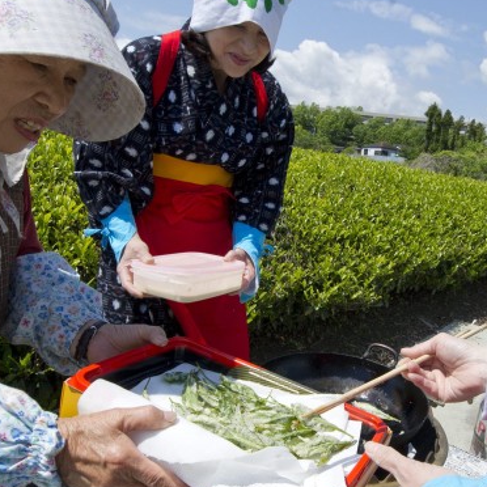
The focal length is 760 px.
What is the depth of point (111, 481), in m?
0.724
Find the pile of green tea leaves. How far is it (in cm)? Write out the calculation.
Position in the image: (253, 416)
Edge pixels: (164, 378), (352, 445)
Span in the image = √((352 − 164)² + (445 − 378)²) = 200 px
Real span ≈ 24.0 cm
Distance = focal length × real span ÷ span in the image = 760 × 24.0 ÷ 200 = 91.2 cm
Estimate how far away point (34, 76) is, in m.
0.846
